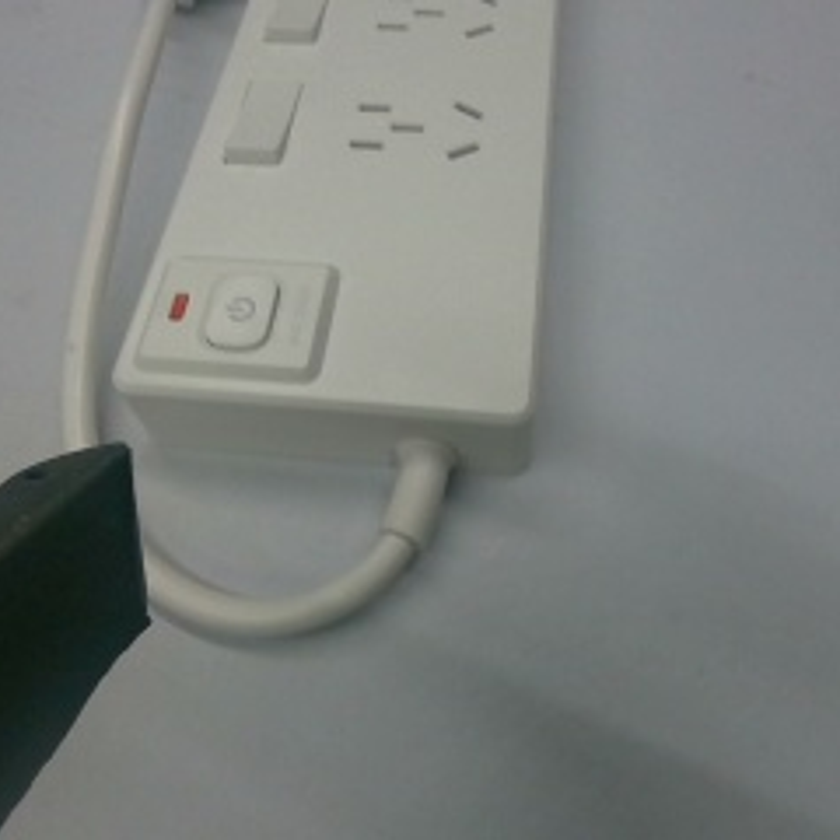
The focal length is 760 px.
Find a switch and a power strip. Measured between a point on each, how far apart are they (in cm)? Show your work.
Switch: at (271, 103), depth: about 19.0 cm
Power strip: at (330, 341), depth: about 15.6 cm
Offset in the image plane: about 6.6 cm
Depth offset = 19.0 - 15.6 = 3.4 cm
Distance = sqrt(offset in the image plane^2 + depth offset^2) = sqrt(6.6^2 + 3.4^2) = 7.4 cm
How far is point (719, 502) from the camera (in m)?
0.16
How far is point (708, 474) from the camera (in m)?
0.17
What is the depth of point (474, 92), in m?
0.19
